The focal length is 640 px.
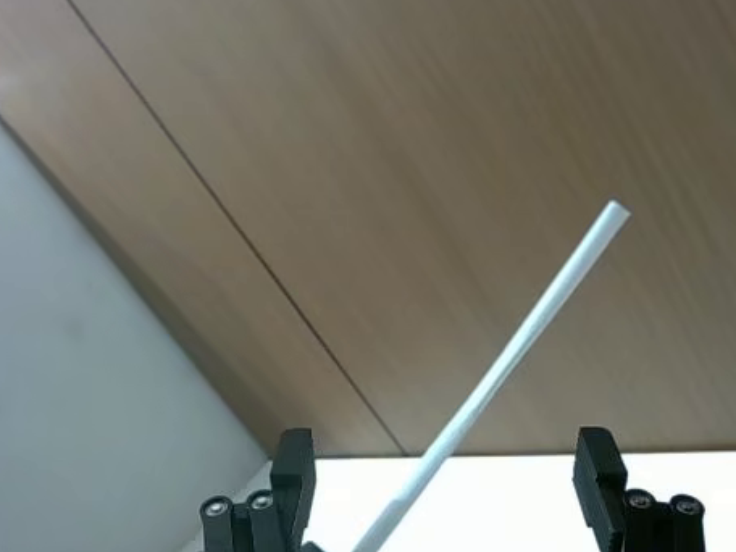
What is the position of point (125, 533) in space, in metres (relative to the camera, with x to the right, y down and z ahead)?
(-0.335, 0.356, 0.873)

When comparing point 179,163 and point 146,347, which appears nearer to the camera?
point 179,163

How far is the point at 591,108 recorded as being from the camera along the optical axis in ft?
1.214

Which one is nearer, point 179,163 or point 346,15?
point 346,15

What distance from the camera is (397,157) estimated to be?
0.488 m

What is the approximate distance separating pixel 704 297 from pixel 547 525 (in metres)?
0.222

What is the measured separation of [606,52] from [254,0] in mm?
271

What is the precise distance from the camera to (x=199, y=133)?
0.631 m

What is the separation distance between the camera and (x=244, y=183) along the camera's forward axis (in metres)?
0.630

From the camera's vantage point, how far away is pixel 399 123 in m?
0.467

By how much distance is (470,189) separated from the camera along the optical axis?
461 millimetres

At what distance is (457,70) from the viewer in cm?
41.3

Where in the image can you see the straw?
(510, 362)

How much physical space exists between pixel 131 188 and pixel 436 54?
0.495m

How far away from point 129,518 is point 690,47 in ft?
2.877

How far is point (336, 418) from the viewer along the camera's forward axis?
2.616 feet

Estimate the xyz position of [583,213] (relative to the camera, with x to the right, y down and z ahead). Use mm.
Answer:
(142, -41, 413)
